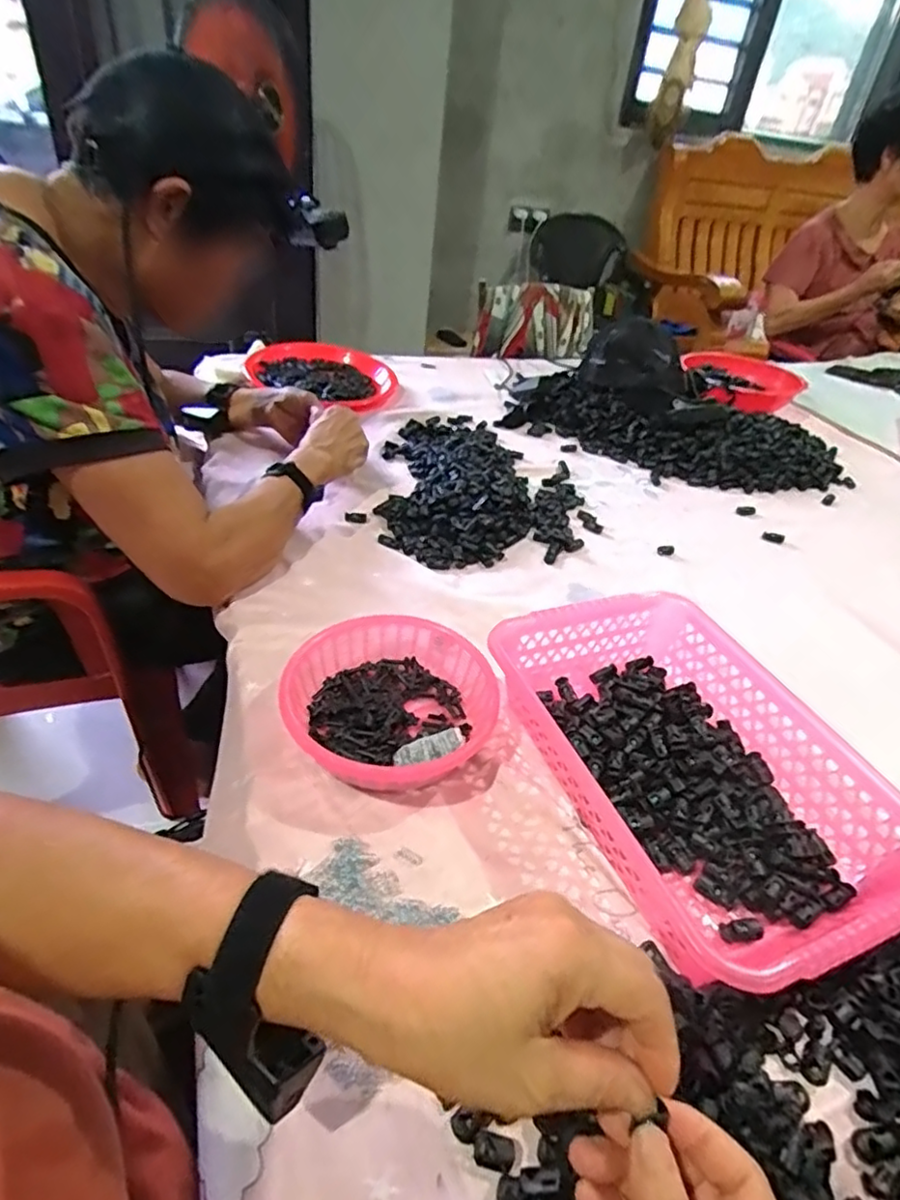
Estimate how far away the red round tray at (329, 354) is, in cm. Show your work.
Edge pixels: (248, 355), (397, 394)
Actual size ≈ 27.6 cm
Size in the image = sqrt((397 - 248)^2 + (394 - 355)^2) = 154 px
Focal length ≈ 620 px
Distance from the camera = focal length * actual size / size in the image = 620 * 27.6 / 154 = 111.1 cm
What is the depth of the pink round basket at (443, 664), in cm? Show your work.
Edge pixels: (278, 701), (501, 701)
Actual size ≈ 18.4 cm
Size in the image = 501 - 278 = 223 px
Distance from the camera = focal length * actual size / size in the image = 620 * 18.4 / 223 = 51.2 cm
